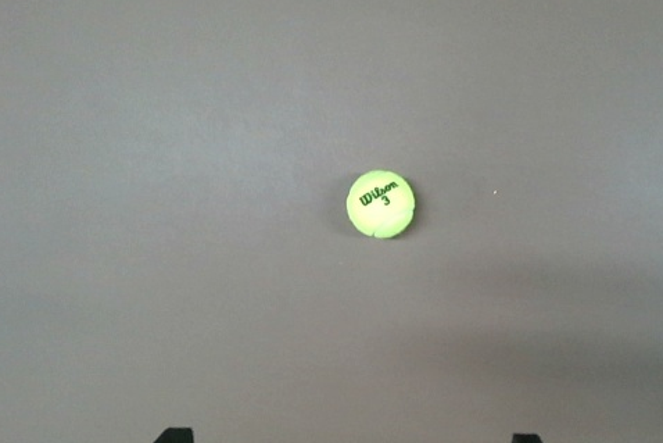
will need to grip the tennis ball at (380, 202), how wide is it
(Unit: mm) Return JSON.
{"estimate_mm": 66}
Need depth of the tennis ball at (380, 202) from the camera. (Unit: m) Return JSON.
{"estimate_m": 0.52}
